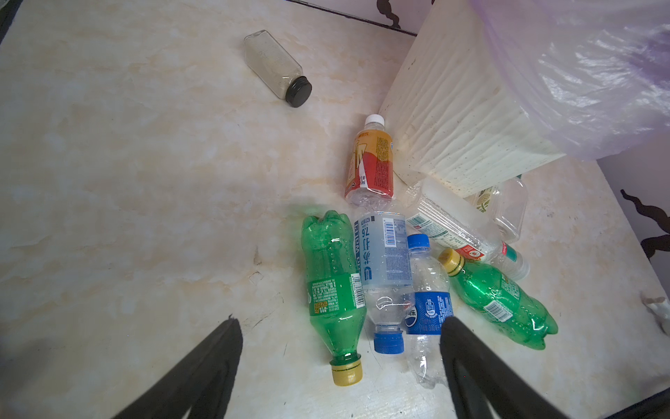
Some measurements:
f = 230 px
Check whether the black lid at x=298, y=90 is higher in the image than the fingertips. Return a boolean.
true

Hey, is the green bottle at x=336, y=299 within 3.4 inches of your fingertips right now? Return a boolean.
false

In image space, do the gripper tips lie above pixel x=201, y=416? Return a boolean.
true

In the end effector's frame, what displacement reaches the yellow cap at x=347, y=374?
right 0.4 inches; down 5.8 inches; forward 2.6 inches

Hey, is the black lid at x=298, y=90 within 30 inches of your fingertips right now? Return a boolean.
true

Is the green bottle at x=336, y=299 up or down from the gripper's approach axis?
down

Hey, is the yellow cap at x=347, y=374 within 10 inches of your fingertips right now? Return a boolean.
true

